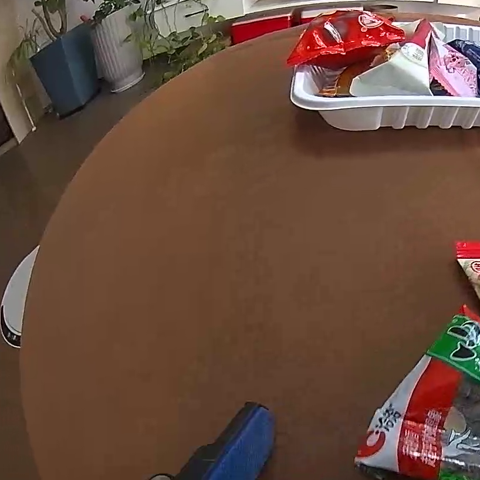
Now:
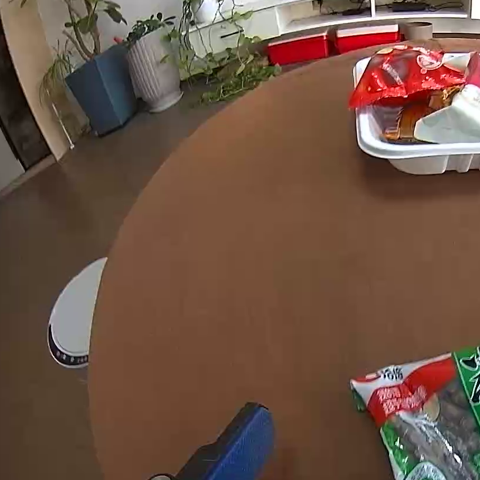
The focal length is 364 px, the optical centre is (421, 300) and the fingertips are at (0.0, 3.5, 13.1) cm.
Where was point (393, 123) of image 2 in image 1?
[331, 83]
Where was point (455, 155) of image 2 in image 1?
[387, 107]
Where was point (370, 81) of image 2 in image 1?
[310, 40]
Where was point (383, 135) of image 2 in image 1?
[320, 93]
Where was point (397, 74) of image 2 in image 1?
[338, 33]
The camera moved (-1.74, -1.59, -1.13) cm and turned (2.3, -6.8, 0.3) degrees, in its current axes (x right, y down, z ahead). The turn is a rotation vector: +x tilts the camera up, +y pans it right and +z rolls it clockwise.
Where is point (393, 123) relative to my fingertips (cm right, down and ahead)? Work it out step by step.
Same point in image 1: (331, 83)
Lens distortion: too large to triangulate
Depth ≈ 24.9 cm
Right of the camera ≈ -2.1 cm
Down from the camera ≈ -13.2 cm
From the fingertips = (right, down, depth) - fingertips = (-2.1, -13.2, 24.9) - (0.0, 3.5, 13.1) = (-2.1, -16.7, 11.8) cm
If I closed now, would that point be between the fingertips? no
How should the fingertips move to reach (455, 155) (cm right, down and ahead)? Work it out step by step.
Same point in image 1: (387, 107)
Lens distortion: too large to triangulate
Depth ≈ 21.8 cm
Right of the camera ≈ 2.1 cm
Down from the camera ≈ -9.2 cm
From the fingertips = (right, down, depth) - fingertips = (2.1, -9.2, 21.8) - (0.0, 3.5, 13.1) = (2.1, -12.7, 8.7) cm
If I closed now, would that point be between the fingertips? no
